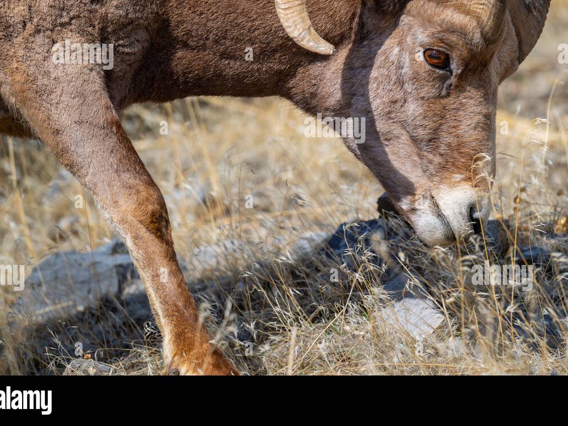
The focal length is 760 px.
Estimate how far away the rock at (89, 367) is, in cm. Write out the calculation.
Edge pixels: (64, 369), (115, 369)
Actual size: about 27.3 cm
Size in pixels = 115 - 64 = 51 px
Depth = focal length * actual size / size in pixels = 760 * 27.3 / 51 = 406.8 cm
